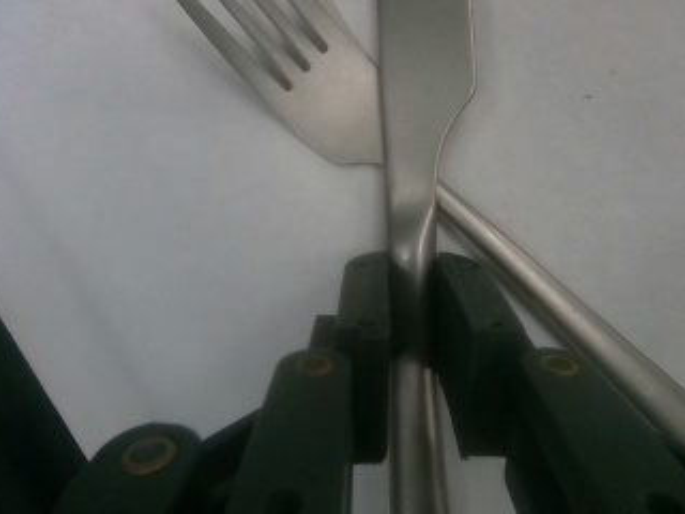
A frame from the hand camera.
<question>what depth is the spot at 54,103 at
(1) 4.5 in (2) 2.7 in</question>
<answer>(1)</answer>
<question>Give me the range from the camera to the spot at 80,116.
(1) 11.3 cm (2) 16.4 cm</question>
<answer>(1)</answer>
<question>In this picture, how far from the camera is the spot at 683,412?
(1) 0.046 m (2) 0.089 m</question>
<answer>(2)</answer>
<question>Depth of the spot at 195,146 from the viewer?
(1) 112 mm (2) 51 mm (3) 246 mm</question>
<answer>(1)</answer>
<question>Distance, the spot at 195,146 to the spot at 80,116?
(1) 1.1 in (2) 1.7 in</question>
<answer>(1)</answer>
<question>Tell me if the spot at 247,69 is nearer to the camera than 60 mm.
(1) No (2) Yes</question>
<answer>(1)</answer>
